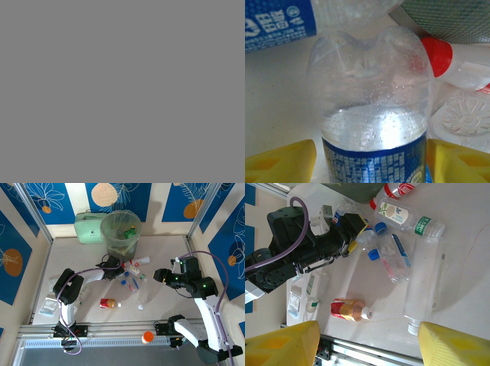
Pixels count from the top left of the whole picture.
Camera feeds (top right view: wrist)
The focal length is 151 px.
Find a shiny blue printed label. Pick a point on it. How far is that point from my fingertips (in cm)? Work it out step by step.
Where the fingertips would meet: pixel (370, 146), depth ≈ 9.4 cm
Shiny blue printed label: pixel (360, 171), depth ≈ 6.5 cm
Forward = object depth - fingertip depth = 6.5 - 9.4 = -2.9 cm
Right of the fingertips ≈ -0.5 cm
Down from the fingertips ≈ 0.0 cm
Total distance = √(forward² + right² + down²) = √((-2.9)² + (-0.5)² + 0.0²) = 2.9 cm
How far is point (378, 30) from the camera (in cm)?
11.4
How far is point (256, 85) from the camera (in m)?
0.083
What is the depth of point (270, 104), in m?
0.087
